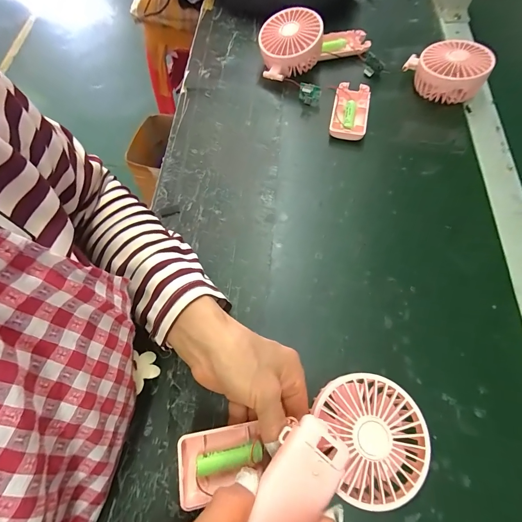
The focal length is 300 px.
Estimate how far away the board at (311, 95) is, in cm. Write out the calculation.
Edge pixels: (310, 83), (310, 106)
True size ~ 3.1 cm
Size in pixels = 106 - 83 = 23 px
Distance = focal length * true size / size in pixels = 300 * 3.1 / 23 = 40.4 cm
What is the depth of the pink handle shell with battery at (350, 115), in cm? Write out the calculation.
Edge pixels: (349, 83), (342, 139)
True size ~ 7.8 cm
Size in pixels = sqrt((349 - 342)**2 + (139 - 83)**2) = 56 px
Distance = focal length * true size / size in pixels = 300 * 7.8 / 56 = 41.8 cm
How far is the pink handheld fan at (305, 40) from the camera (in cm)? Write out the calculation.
Edge pixels: (262, 77), (370, 41)
True size ~ 16.7 cm
Size in pixels = sqrt((370 - 262)**2 + (77 - 41)**2) = 114 px
Distance = focal length * true size / size in pixels = 300 * 16.7 / 114 = 43.9 cm
